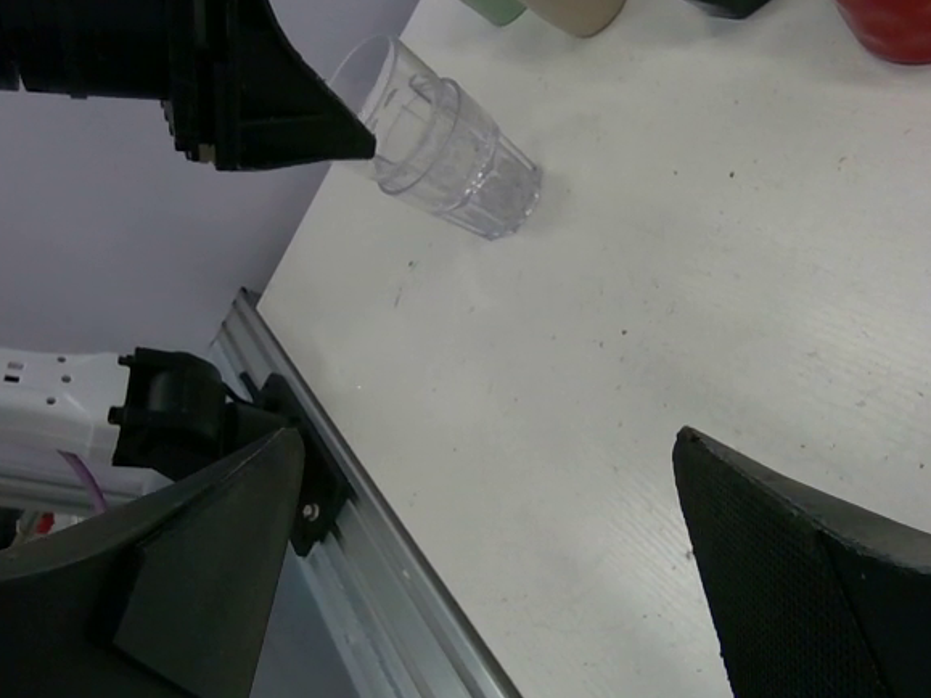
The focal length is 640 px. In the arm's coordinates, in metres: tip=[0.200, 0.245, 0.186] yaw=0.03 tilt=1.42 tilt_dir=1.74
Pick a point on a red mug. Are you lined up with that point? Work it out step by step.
Red mug: at (915, 7)
Spot straight below the gripper: (783, 532)
Error right in the picture ≈ 0.111 m
Error up in the picture ≈ 0.184 m
Picture right, in the arm's axes = (cos(yaw), sin(yaw)) = (cos(0.03), sin(0.03)) = (1.000, 0.030)
Picture up, in the arm's axes = (-sin(yaw), cos(yaw)) = (-0.030, 1.000)
Move = error right · picture right + error up · picture up = 0.111 · (1.000, 0.030) + 0.184 · (-0.030, 1.000) = (0.105, 0.187) m
Goal = tip + move = (0.200, 0.245) + (0.105, 0.187) = (0.305, 0.432) m
Length of the move = √(0.105² + 0.187²) = 0.214 m
Lined up (within 0.02 m)? 0.214 ≥ 0.02, so no
